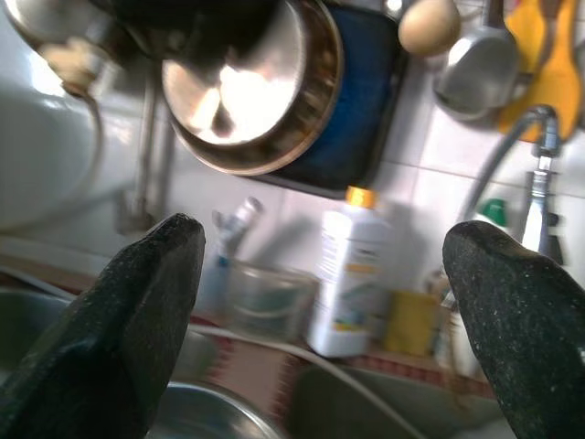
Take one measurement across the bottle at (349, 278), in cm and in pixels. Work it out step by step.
Physical span ≈ 22.6 cm
Edge pixels: (339, 356), (361, 188)
Span in the image = sqrt((361 - 339)^2 + (356 - 188)^2) = 169 px
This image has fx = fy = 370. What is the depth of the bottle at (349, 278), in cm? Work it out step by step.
Distance = focal length * physical span / span in the image = 370 * 22.6 / 169 = 49.5 cm
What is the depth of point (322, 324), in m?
0.494
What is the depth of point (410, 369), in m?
0.506
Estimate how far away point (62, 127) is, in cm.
59.7
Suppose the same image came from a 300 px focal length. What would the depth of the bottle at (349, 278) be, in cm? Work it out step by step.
Distance = focal length * physical span / span in the image = 300 * 22.6 / 169 = 40.1 cm
